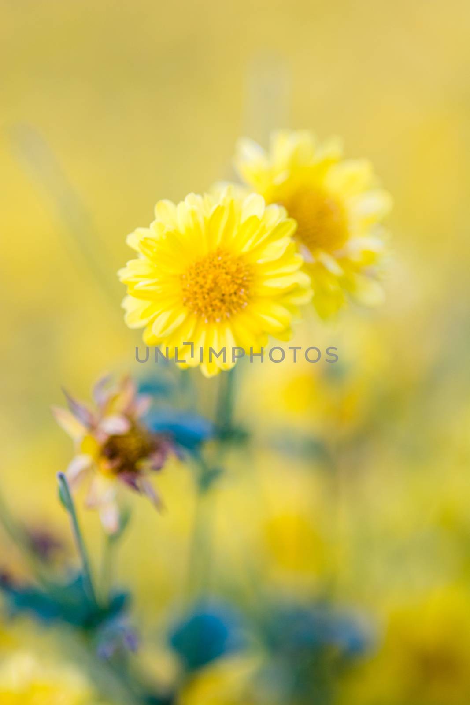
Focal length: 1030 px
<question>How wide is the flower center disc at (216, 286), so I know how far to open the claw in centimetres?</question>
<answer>1.5</answer>
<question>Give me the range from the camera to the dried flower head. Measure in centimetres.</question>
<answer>23.2</answer>
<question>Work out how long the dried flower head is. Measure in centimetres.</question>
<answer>3.4</answer>
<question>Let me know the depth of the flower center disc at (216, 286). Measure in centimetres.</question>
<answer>21.5</answer>
